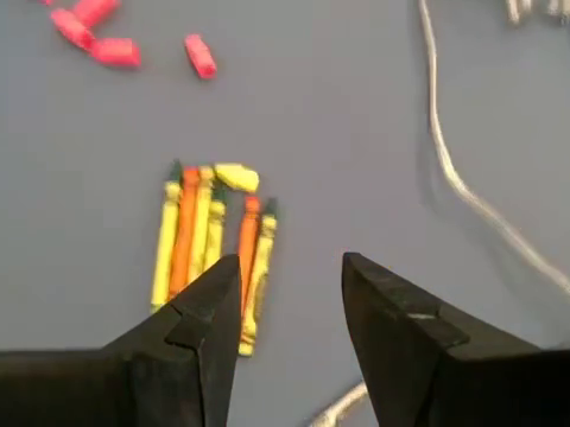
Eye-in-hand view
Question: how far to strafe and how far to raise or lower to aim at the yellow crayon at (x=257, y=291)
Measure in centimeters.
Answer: For the TCP to aim directly at the yellow crayon at (x=257, y=291), the required in-plane correction is 0.9 cm left and 6.6 cm down.

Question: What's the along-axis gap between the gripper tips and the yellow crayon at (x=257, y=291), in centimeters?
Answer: The yellow crayon at (x=257, y=291) lies ahead of the gripper tips, along the gripper axis, by 9.8 cm.

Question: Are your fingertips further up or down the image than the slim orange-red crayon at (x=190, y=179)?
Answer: In the image, the fingertips appear further down.

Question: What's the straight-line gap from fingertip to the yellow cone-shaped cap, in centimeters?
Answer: The Euclidean distance from the gripper fingertips to the yellow cone-shaped cap is 12.7 cm.

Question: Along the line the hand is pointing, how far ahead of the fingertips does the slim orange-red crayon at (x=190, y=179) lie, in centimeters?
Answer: Along the gripper's pointing direction, the slim orange-red crayon at (x=190, y=179) lies ahead of the fingertips by 11.8 cm.

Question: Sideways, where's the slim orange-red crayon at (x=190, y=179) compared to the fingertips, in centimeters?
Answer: The left/right displacement of the slim orange-red crayon at (x=190, y=179) relative to the tool tip is 4.7 cm left.

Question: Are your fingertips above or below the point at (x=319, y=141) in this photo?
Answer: In the photo, the fingertips are below the point at (x=319, y=141).

